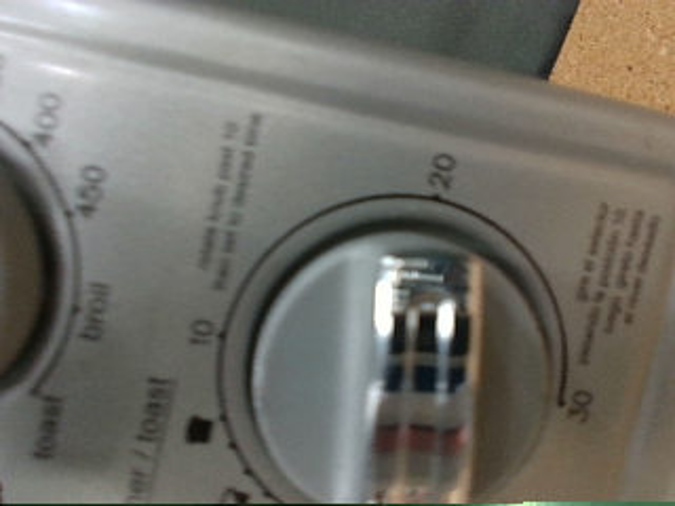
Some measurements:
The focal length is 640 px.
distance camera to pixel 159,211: 3.0 in
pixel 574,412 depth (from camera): 3.3 in
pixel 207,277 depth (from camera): 3.1 in
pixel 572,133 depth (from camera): 3.1 in
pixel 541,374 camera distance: 3.0 in
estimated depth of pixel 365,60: 3.1 in
